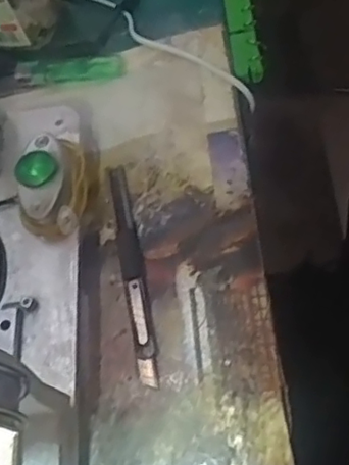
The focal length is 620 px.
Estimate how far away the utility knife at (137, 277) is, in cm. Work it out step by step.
Edges: (116, 167), (152, 388)
True size across the line of sight ~ 13.5 cm
Size in pixels = sqrt((152 - 116)**2 + (388 - 167)**2) = 224 px
Depth = focal length * true size / size in pixels = 620 * 13.5 / 224 = 37.4 cm
